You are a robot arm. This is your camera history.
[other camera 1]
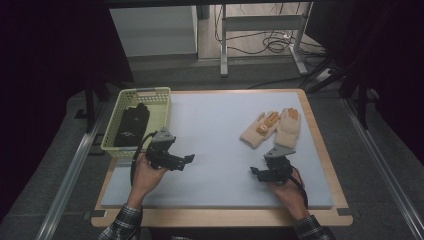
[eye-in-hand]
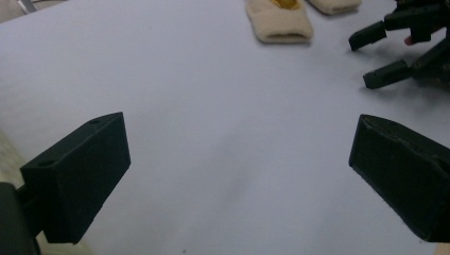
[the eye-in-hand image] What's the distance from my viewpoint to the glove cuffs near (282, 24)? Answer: around 292 mm
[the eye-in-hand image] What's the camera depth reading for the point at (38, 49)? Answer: around 271 mm
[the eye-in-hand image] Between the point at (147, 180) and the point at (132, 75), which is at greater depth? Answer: the point at (132, 75)
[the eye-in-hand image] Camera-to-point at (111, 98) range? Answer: around 238 mm
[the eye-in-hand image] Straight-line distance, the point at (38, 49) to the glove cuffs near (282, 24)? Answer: around 296 mm
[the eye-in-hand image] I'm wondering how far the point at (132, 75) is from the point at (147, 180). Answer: around 127 mm
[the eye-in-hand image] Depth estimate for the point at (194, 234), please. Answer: around 174 mm
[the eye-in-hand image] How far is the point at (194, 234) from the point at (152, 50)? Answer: around 217 mm
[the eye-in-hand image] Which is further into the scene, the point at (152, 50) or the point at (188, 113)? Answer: the point at (152, 50)
